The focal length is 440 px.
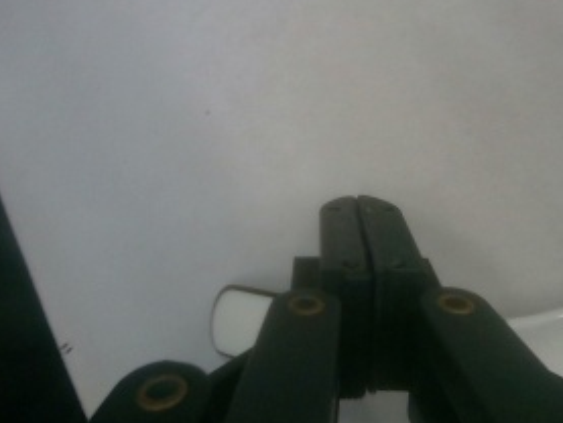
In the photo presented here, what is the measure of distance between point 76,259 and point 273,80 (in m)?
0.075

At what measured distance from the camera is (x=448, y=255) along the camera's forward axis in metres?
0.111

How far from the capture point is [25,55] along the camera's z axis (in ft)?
0.469

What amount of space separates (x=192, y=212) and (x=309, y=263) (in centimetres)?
5.0

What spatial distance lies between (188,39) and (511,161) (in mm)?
99

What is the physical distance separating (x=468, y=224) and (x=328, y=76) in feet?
0.185

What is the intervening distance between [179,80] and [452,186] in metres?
0.084

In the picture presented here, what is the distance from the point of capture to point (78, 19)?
0.466 ft

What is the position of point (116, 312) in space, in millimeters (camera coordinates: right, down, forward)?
(-44, 27, 124)

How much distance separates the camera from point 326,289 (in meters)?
0.075

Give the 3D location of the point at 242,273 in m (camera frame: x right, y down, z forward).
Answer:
(-0.010, 0.016, 0.119)

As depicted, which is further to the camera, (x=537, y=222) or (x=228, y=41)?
(x=228, y=41)

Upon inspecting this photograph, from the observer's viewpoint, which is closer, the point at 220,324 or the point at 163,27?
the point at 220,324

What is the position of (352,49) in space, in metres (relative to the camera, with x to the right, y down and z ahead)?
(0.021, -0.046, 0.124)

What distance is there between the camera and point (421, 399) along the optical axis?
0.225ft

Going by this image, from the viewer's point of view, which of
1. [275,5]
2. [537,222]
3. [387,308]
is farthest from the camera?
[275,5]

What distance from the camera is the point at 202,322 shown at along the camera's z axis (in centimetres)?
11.9

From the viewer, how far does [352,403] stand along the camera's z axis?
0.105 meters

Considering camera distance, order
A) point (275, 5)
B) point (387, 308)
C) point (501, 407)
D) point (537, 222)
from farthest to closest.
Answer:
point (275, 5), point (537, 222), point (387, 308), point (501, 407)

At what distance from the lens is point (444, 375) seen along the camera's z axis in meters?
0.059

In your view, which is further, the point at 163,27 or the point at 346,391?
the point at 163,27

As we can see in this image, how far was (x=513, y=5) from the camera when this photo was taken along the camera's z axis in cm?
11.8

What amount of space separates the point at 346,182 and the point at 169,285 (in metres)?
0.055
